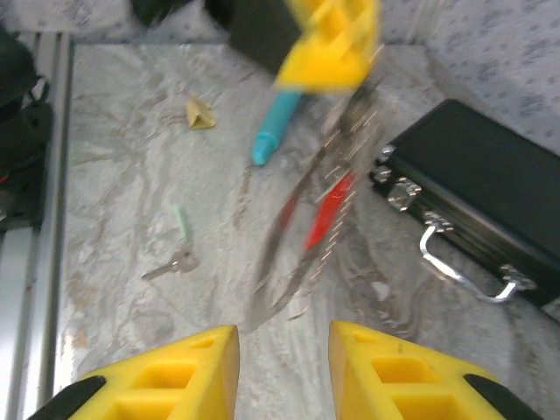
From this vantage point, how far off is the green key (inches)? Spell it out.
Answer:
Thirteen inches
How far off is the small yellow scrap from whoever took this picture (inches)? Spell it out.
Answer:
Eighteen inches
